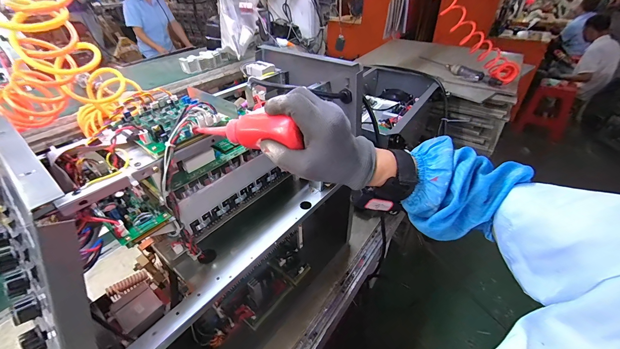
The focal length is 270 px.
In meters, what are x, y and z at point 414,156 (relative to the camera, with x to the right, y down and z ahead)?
(0.137, -0.023, 0.348)

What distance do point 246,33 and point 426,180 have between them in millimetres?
851

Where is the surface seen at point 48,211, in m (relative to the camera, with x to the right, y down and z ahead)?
(-0.268, 0.038, 0.273)

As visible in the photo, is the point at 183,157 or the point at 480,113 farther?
the point at 480,113

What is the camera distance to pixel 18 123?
1.536 ft

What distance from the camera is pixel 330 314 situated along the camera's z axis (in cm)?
66.9

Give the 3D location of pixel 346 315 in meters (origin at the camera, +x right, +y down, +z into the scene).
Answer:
(0.166, 0.650, 1.229)

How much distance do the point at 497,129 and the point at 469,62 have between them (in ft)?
1.06

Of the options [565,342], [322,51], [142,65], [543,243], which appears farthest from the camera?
[322,51]

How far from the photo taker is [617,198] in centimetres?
23.0

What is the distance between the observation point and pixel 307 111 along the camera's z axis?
0.892 feet

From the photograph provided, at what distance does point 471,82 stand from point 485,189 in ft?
3.50

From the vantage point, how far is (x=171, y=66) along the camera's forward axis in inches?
39.17

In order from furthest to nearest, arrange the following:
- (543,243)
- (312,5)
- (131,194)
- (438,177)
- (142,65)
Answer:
1. (312,5)
2. (142,65)
3. (131,194)
4. (438,177)
5. (543,243)

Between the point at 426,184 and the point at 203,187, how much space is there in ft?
1.07

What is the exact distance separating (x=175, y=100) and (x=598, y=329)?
0.56 m

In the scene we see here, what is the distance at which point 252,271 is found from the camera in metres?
0.62

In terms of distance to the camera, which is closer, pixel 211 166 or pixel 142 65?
pixel 211 166

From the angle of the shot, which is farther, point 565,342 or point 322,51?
point 322,51

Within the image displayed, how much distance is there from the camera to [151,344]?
36.0 centimetres

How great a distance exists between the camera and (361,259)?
2.612ft

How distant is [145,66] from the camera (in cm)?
102.6

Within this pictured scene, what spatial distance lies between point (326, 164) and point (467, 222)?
19.6 centimetres
